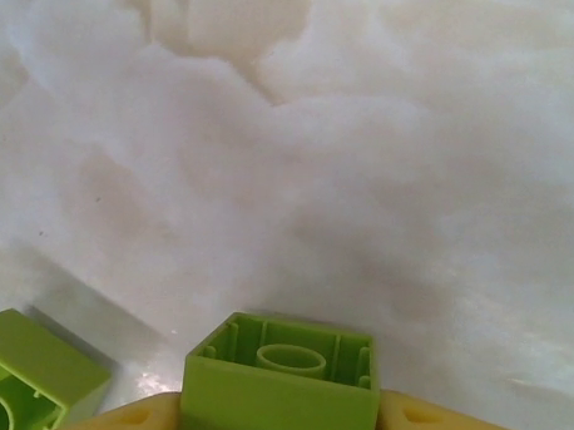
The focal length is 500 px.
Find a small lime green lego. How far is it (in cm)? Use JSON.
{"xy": [280, 406], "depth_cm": 8.0}
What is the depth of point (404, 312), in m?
0.111
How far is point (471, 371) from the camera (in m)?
0.109
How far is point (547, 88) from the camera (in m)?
0.103
